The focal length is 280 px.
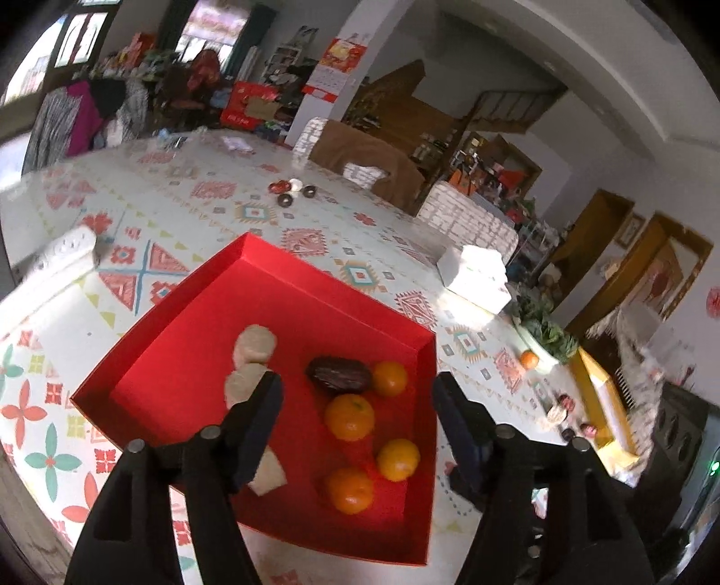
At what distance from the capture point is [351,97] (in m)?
2.16

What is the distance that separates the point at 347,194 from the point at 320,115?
2078mm

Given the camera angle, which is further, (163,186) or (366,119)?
(366,119)

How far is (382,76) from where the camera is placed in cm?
276.9

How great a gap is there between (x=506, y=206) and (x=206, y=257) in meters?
2.99

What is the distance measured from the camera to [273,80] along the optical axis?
200.1cm

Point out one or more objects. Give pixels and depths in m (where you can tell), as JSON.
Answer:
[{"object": "dark brown fruit", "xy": [338, 375], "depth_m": 0.203}, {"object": "white power strip", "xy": [62, 256]}, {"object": "red tray", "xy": [333, 288], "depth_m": 0.280}]

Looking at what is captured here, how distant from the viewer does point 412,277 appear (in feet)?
1.46

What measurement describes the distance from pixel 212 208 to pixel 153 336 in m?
0.24

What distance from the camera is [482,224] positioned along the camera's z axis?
908 millimetres

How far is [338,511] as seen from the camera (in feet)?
0.48

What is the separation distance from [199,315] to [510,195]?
3250mm

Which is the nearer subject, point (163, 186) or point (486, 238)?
point (163, 186)

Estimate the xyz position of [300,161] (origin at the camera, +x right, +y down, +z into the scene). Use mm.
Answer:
(-157, -385, 670)

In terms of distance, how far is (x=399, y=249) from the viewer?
50.5 cm

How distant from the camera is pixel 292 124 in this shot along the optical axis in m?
2.17

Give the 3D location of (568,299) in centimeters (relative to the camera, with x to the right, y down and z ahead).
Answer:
(246.5, -4.4, 257.8)

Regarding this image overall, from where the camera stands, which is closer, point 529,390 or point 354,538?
point 354,538
